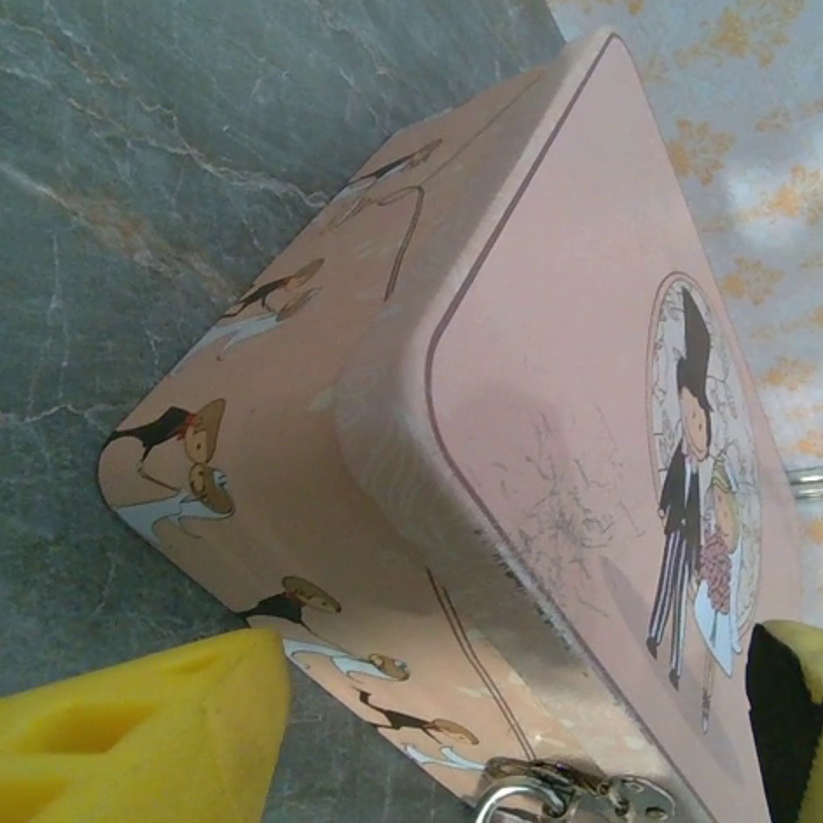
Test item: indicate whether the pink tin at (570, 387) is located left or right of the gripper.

Right

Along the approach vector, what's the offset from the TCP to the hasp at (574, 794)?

3.7 centimetres

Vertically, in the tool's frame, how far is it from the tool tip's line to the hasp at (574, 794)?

8.2 centimetres down

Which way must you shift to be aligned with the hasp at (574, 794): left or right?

Right

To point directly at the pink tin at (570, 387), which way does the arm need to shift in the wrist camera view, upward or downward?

Up

